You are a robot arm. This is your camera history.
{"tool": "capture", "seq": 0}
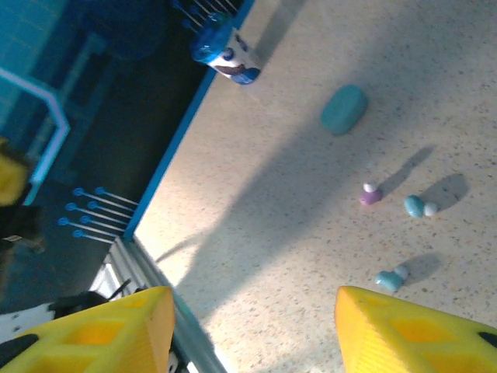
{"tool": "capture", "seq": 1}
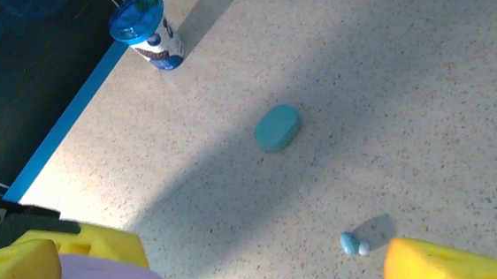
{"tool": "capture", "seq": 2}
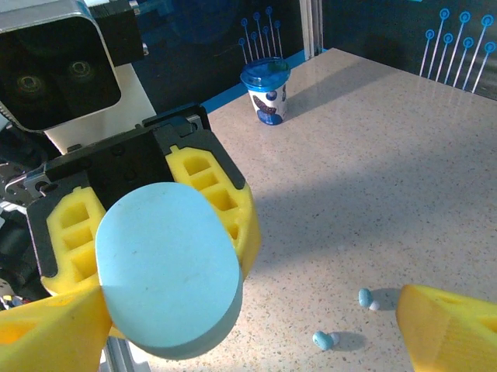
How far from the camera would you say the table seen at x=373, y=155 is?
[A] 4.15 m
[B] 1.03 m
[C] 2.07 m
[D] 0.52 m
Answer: [D]
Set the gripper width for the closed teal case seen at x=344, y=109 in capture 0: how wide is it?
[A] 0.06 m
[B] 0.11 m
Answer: [A]
